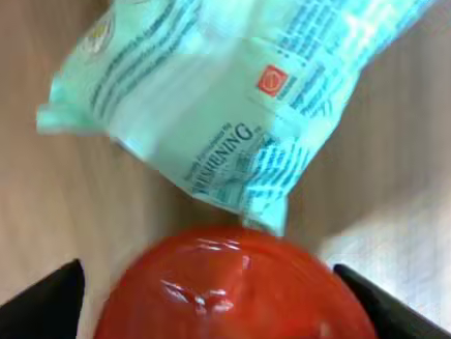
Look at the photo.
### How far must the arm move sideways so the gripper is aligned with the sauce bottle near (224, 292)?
Right 0.2 in.

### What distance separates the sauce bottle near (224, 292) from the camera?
3.1 in.

